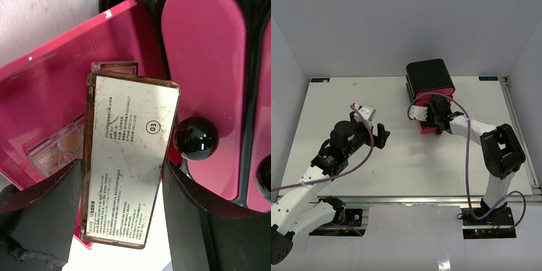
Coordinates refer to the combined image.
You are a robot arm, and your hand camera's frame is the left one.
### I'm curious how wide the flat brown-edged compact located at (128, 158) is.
5.0cm

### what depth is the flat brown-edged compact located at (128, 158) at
13.6cm

